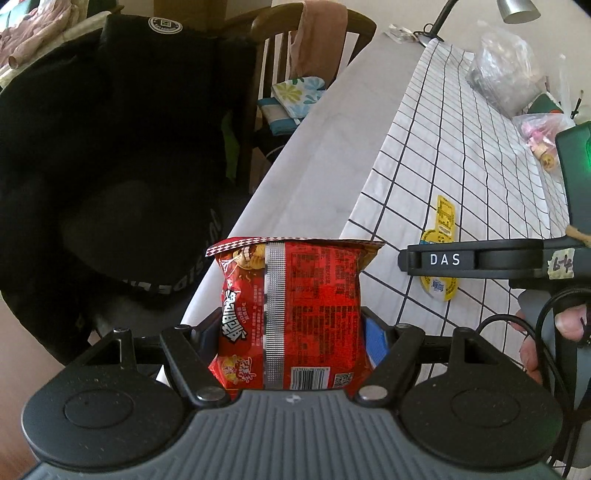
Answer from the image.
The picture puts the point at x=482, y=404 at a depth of 46 mm.
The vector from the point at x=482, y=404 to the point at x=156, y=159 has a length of 506 mm.
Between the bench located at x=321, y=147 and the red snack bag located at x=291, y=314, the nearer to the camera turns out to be the red snack bag.
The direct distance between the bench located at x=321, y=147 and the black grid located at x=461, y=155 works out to 230 mm.
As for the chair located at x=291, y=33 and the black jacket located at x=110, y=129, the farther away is the chair.
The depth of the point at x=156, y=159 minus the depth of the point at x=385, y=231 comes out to 183 mm.
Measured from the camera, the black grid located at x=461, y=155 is 336 mm away.
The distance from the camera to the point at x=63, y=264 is 319 mm.
